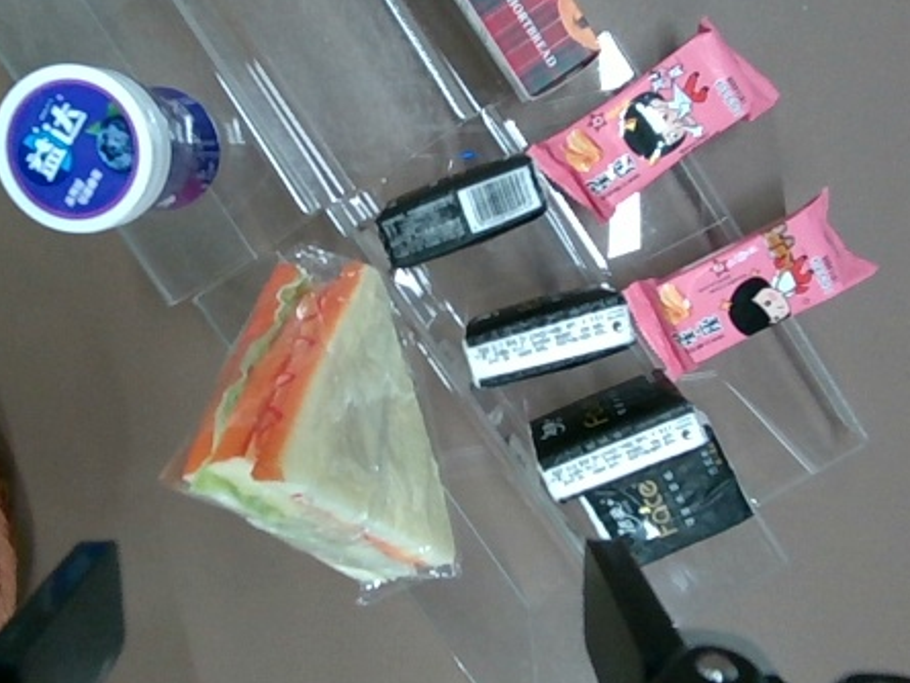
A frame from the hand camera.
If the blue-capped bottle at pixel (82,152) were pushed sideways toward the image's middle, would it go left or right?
right
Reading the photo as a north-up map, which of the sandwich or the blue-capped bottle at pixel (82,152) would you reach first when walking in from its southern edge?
the sandwich
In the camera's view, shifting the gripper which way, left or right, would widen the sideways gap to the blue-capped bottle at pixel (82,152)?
right
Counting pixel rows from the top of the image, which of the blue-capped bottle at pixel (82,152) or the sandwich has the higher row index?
the sandwich
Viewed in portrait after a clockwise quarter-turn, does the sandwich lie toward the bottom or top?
top
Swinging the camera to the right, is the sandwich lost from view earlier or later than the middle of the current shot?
earlier
